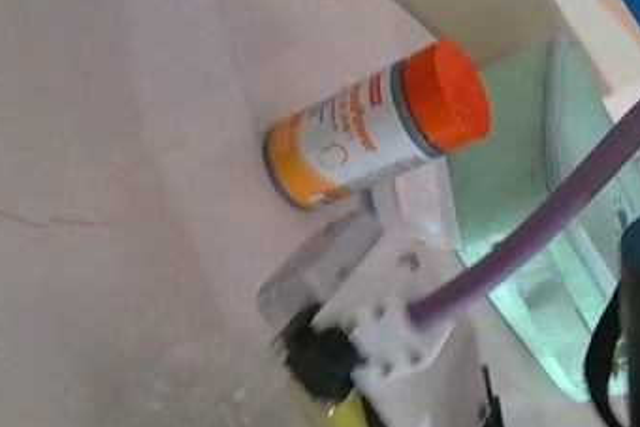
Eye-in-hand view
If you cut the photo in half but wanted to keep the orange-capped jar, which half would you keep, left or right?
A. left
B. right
B
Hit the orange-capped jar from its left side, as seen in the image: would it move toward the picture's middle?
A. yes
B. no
B
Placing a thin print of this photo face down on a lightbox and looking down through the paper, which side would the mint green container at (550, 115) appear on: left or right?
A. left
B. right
A
